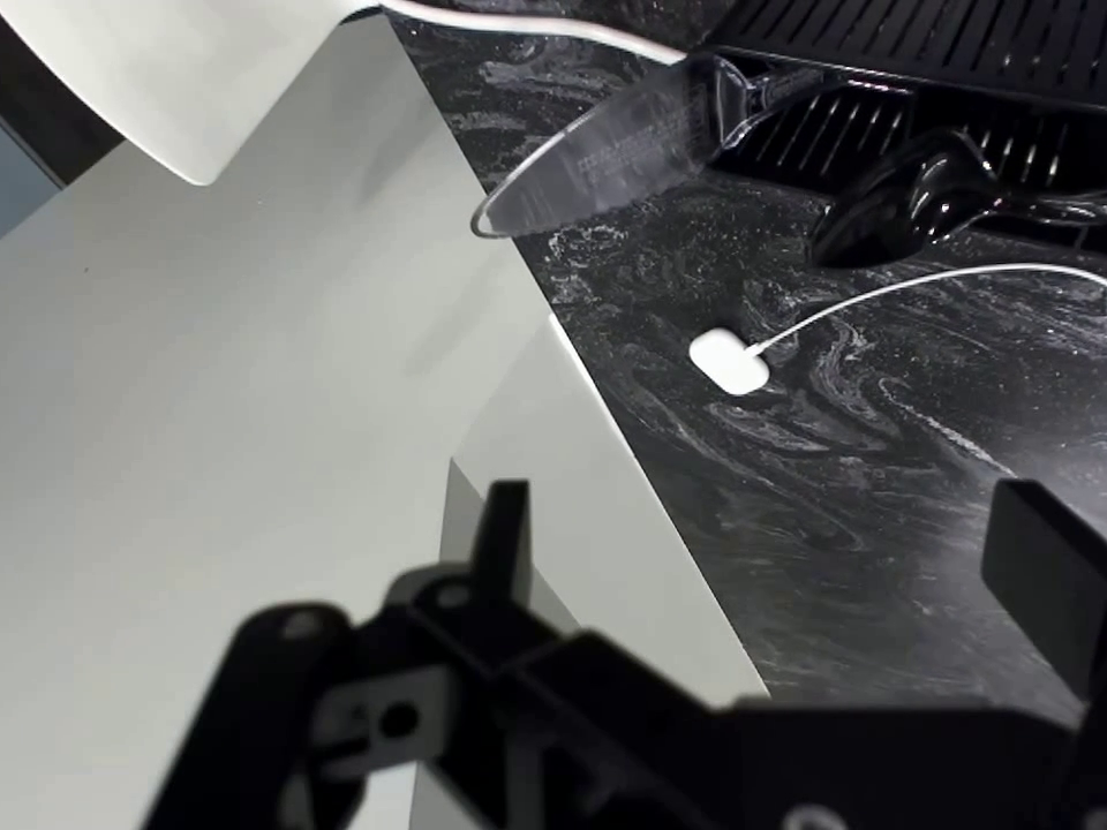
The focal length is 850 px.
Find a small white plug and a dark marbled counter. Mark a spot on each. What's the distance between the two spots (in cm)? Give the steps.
Small white plug: pixel (731, 362), depth: about 65.0 cm
Dark marbled counter: pixel (831, 553), depth: about 83.8 cm
Gap across the image: about 22.0 cm
Depth gap = 83.8 - 65.0 = 18.8 cm
Distance = sqrt(gap across the image^2 + depth gap^2) = sqrt(22.0^2 + 18.8^2) = 28.9 cm
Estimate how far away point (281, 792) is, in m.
0.081
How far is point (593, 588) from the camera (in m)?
0.845
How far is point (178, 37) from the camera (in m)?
0.823
